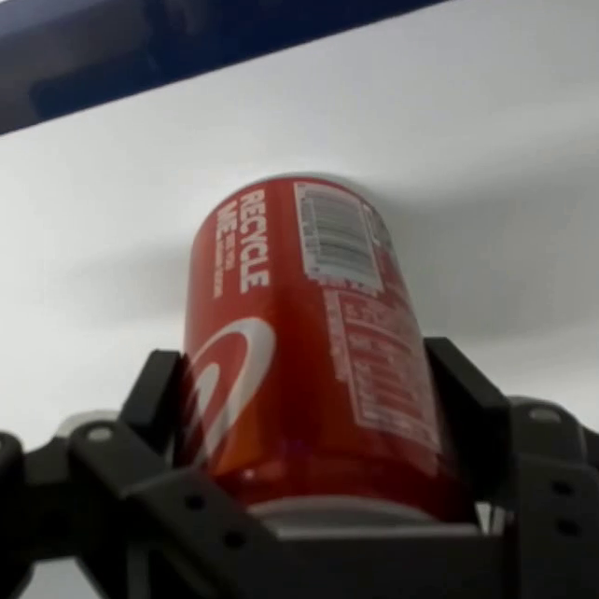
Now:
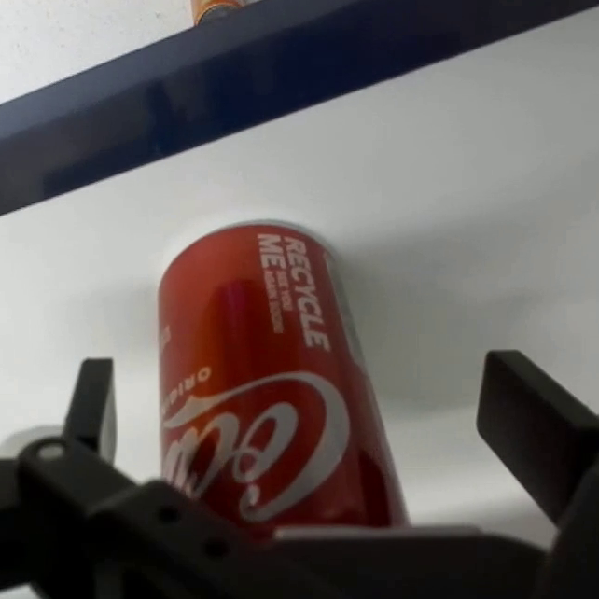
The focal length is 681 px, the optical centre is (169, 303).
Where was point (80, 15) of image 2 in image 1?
out of view
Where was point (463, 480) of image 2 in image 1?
hidden
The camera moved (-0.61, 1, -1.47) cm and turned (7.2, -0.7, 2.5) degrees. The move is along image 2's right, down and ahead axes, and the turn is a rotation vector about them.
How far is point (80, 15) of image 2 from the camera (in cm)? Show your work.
Match in image 1: out of view, so can't triangulate
Depth: about 79.9 cm
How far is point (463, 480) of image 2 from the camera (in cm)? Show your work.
Match in image 1: hidden, so can't triangulate
Depth: about 28.5 cm
